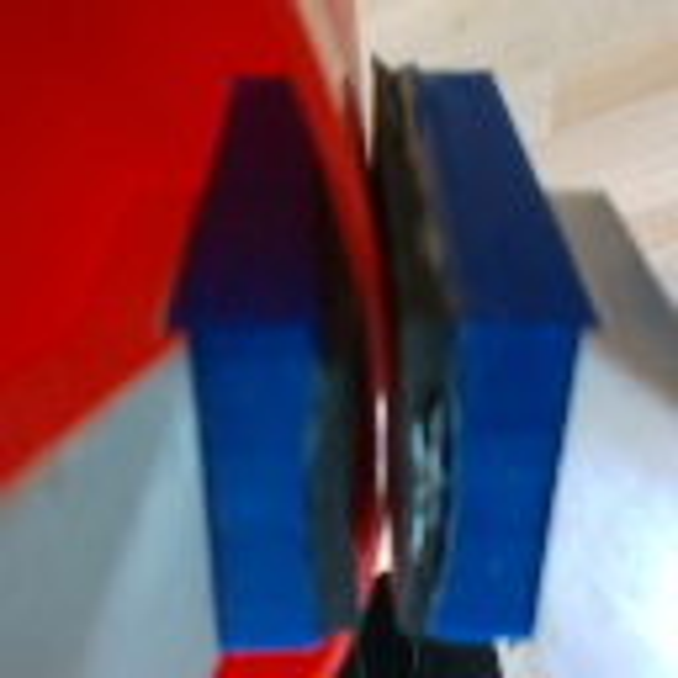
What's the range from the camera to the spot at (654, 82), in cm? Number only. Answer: 38.3
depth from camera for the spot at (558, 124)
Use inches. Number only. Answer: 15.4
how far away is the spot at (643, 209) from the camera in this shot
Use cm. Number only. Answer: 43.5
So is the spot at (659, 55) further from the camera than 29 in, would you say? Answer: no
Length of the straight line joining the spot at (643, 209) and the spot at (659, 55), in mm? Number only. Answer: 86
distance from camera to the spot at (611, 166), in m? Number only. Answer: 0.412
